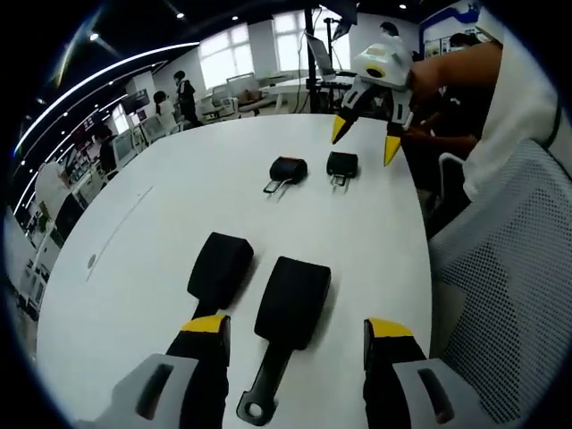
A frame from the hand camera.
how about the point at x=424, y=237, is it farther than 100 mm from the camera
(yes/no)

Yes

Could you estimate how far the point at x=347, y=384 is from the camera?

Approximately 114 mm

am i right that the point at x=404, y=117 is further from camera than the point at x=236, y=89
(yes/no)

No

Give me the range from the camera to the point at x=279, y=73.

Approximately 3287 mm

